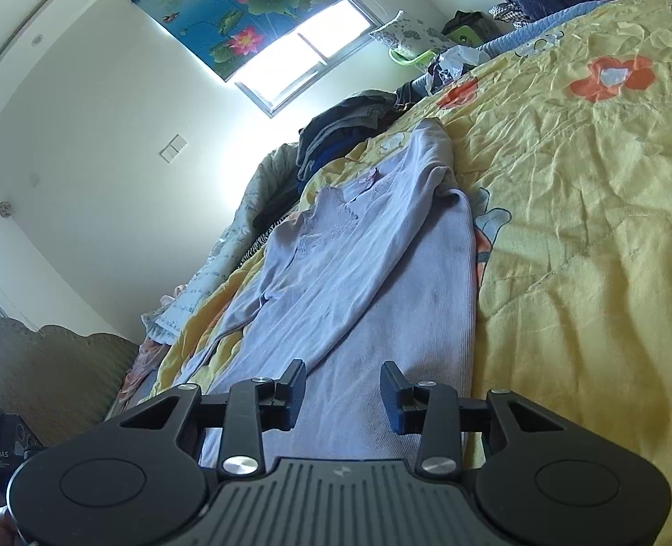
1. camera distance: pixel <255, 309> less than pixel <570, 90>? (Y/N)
N.
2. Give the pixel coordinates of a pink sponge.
No pink sponge in this image.
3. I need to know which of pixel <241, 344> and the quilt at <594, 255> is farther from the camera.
pixel <241, 344>
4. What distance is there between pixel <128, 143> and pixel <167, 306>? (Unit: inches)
53.5
